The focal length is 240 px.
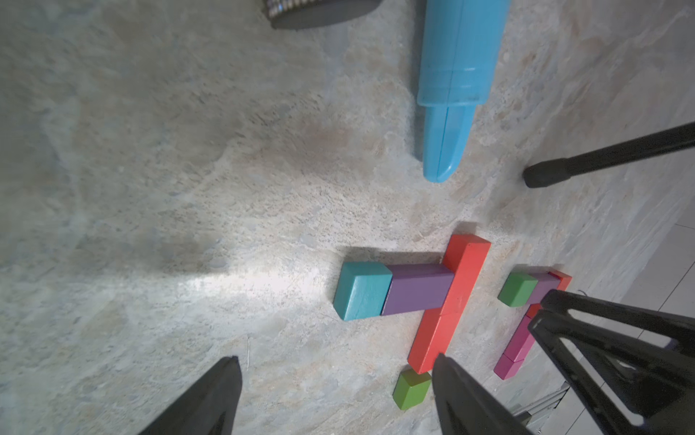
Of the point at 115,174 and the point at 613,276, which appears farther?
the point at 613,276

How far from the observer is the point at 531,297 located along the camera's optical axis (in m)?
0.258

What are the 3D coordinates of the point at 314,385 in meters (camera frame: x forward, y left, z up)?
(0.177, 0.018, -0.108)

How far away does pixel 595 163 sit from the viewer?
6.27 inches

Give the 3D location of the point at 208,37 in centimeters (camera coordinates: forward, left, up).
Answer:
(8.3, 4.5, 6.1)

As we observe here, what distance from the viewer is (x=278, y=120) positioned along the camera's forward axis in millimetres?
103

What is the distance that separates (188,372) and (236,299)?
46 millimetres

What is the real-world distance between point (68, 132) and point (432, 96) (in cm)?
13.5

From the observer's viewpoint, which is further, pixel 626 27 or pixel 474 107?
pixel 626 27

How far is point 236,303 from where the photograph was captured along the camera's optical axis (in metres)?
0.126

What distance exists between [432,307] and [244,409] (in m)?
0.142

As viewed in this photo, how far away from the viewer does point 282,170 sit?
11.1 centimetres

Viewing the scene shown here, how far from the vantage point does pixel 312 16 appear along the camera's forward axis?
0.085 metres

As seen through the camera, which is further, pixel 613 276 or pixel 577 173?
pixel 613 276

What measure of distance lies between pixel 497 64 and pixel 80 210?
211mm

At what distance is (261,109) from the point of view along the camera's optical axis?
0.322 ft

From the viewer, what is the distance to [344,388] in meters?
0.195
